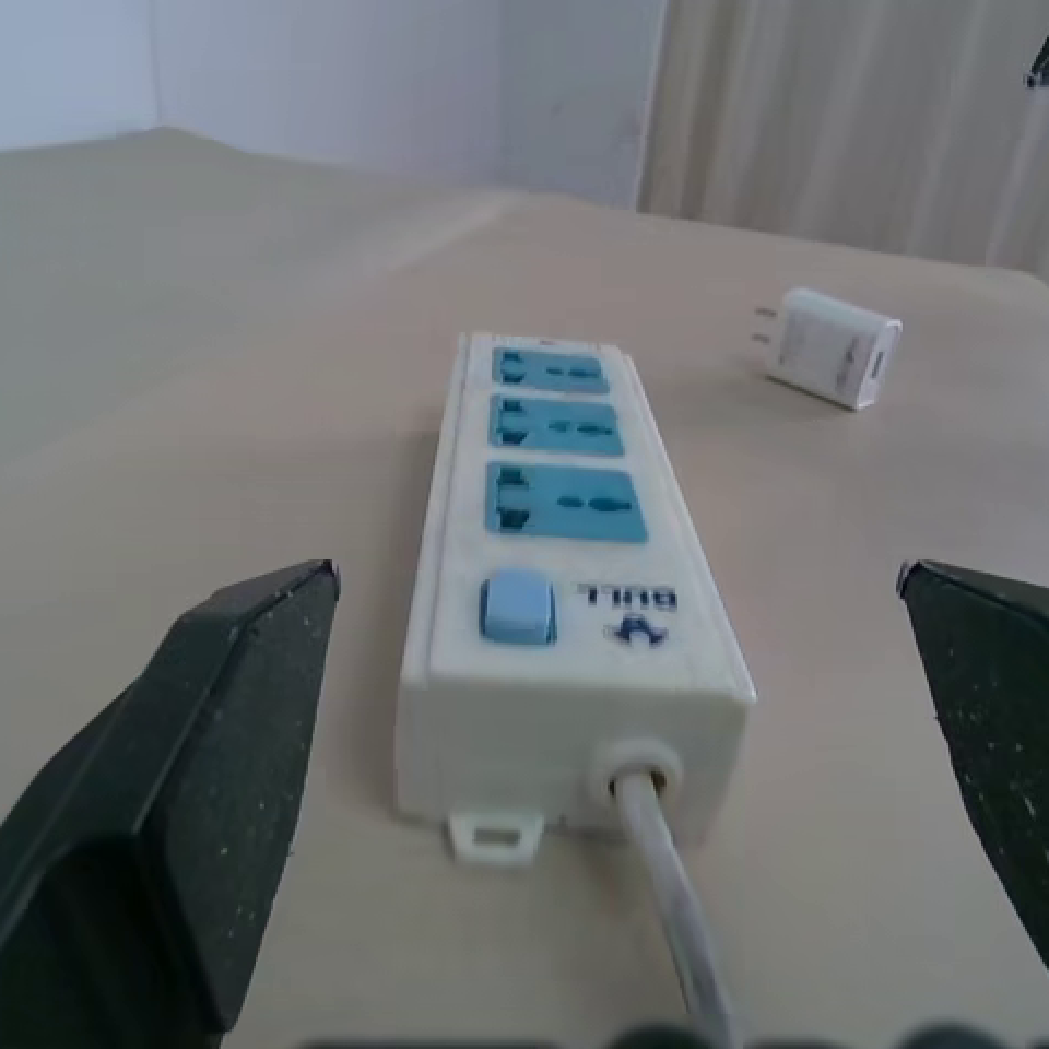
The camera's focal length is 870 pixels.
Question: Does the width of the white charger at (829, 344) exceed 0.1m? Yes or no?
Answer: No.

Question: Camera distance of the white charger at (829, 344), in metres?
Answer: Looks like 0.344m.

